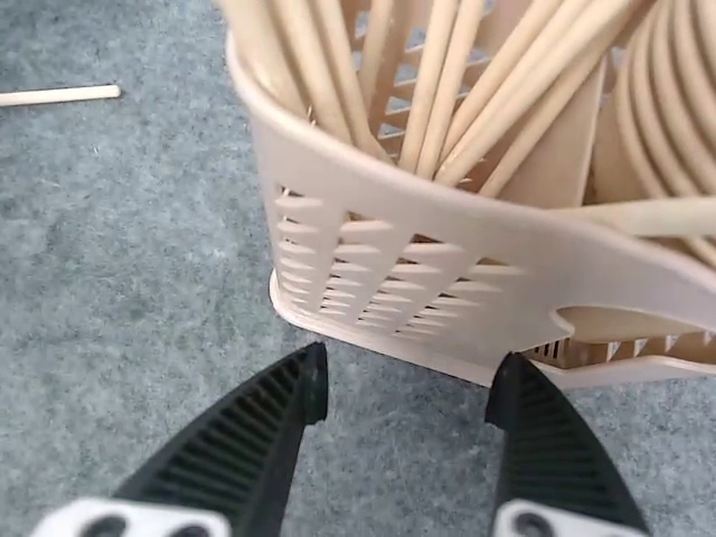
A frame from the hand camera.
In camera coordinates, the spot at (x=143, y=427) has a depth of 0.208 metres.
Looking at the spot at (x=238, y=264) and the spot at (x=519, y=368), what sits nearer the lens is the spot at (x=519, y=368).
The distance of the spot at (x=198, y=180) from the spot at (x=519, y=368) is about 0.180 metres.
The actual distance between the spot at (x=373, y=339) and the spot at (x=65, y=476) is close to 0.134 metres.
